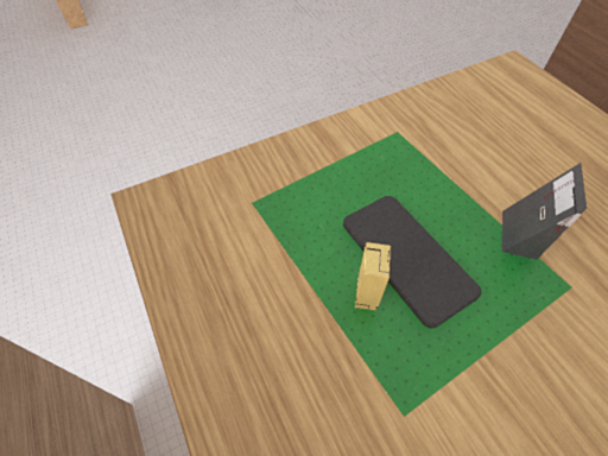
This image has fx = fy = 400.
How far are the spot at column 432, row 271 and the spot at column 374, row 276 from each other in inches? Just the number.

4.0

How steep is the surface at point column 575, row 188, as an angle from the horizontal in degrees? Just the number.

68

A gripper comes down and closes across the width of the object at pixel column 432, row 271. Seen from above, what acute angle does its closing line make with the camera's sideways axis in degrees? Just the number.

31

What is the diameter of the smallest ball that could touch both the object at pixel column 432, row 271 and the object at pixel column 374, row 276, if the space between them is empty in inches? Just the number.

0.3

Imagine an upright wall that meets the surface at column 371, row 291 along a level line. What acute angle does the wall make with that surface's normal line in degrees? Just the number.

90

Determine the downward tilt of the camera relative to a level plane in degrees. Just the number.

56

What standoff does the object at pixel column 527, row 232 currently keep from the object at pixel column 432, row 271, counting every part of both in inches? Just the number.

2.1

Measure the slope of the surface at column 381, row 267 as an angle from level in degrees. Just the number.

1

